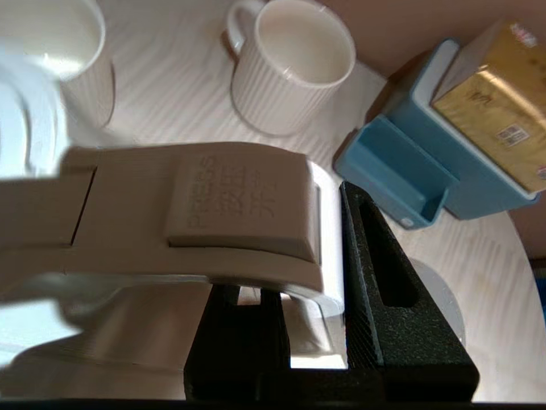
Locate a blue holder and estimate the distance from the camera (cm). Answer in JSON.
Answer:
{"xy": [414, 182], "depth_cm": 41.5}

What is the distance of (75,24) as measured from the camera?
27.3 cm

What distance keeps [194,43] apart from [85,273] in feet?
1.233

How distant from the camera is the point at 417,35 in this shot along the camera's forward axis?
0.399 metres

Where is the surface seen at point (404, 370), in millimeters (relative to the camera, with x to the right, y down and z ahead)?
(24, 30, 65)

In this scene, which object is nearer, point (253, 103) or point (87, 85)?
point (87, 85)

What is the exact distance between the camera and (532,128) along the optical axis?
1.014ft

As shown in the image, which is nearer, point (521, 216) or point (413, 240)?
point (413, 240)

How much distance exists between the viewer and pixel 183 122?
1.181ft

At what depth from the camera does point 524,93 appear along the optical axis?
0.302 m

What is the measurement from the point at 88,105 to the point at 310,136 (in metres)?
0.219

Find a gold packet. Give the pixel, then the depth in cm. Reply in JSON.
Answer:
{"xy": [517, 131], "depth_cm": 31.7}

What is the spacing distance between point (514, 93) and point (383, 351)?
0.317m

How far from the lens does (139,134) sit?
0.341 m

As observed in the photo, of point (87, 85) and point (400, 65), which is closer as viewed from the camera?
point (87, 85)

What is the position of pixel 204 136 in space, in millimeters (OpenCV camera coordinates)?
(-67, -67, 362)

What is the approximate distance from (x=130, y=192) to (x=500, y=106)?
33.6 cm

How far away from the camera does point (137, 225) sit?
70 millimetres

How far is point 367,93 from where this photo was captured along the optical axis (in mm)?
446
